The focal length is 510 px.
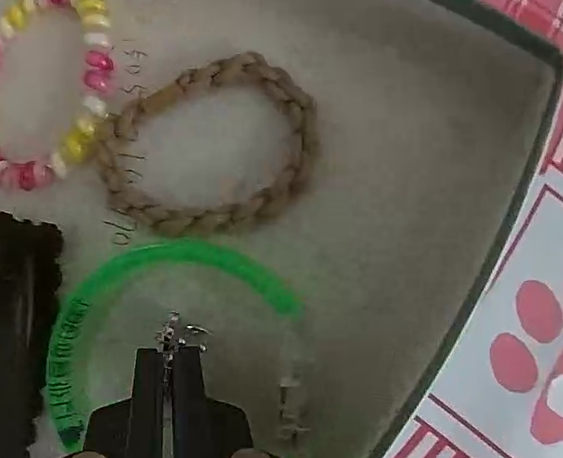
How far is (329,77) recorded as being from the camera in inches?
5.10

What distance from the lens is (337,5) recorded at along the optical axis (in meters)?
0.120

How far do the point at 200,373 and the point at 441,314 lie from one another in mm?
60

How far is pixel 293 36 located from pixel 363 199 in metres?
0.048

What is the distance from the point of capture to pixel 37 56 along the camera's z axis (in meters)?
0.147

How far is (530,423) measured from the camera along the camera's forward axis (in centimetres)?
11.7

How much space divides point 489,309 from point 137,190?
0.101 m

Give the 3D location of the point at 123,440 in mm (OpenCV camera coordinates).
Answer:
(-28, 39, 84)

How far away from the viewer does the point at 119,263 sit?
5.24 inches

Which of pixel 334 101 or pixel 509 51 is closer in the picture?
pixel 509 51

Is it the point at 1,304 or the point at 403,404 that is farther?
the point at 1,304

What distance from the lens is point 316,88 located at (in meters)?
0.130

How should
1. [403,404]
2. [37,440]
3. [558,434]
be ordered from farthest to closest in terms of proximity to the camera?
1. [37,440]
2. [558,434]
3. [403,404]

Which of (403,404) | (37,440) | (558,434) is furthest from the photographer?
(37,440)

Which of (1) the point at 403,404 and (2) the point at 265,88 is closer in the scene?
(1) the point at 403,404

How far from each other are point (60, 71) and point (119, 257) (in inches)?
2.56

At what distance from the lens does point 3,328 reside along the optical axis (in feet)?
0.443

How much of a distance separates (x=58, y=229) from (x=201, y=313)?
0.156 feet

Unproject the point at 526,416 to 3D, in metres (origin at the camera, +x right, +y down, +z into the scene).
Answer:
(0.068, 0.048, 0.117)

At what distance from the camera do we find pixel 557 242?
0.393 ft

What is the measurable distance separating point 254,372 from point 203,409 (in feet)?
0.113

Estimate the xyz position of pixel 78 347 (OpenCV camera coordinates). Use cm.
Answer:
(-5.7, 3.4, 13.2)

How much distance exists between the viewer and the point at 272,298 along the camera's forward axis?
0.406 ft
